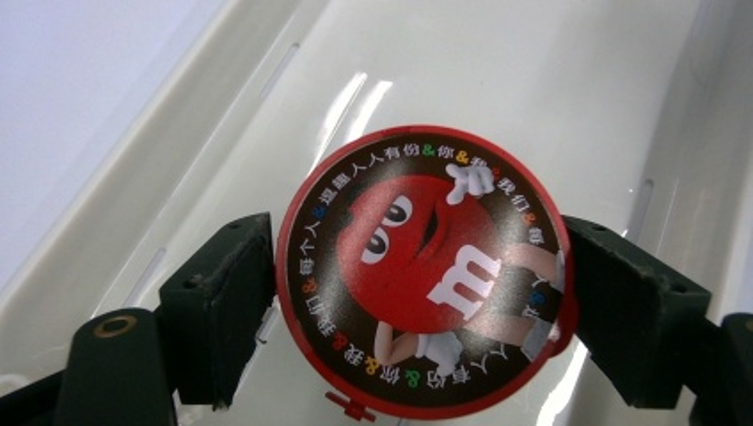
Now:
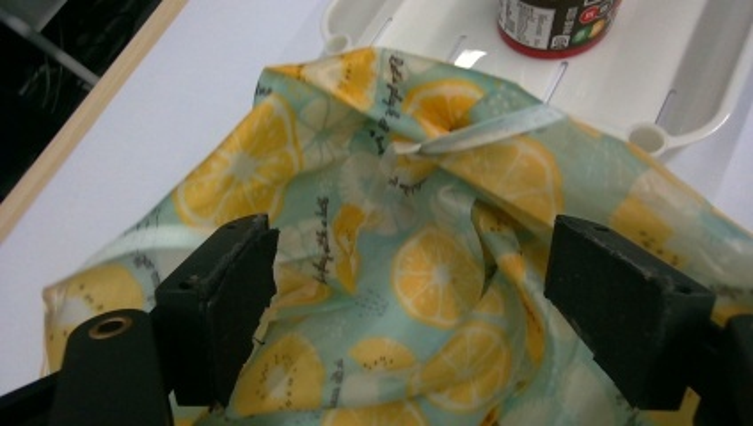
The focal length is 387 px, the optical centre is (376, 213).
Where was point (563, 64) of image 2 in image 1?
hidden
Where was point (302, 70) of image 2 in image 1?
out of view
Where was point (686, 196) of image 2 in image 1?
out of view
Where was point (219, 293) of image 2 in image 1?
on the gripper
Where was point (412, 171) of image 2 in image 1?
out of view
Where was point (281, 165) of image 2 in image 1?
out of view
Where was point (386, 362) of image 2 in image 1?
out of view
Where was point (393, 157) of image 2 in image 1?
out of view
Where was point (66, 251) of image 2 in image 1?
out of view
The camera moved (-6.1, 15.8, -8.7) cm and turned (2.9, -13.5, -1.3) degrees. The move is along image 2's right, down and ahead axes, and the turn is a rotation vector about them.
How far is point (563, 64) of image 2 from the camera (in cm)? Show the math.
Match in image 1: hidden, so can't triangulate
Estimated depth ≈ 22.3 cm
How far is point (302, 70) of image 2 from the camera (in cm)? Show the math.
Match in image 1: out of view, so can't triangulate
Estimated depth ≈ 14.3 cm
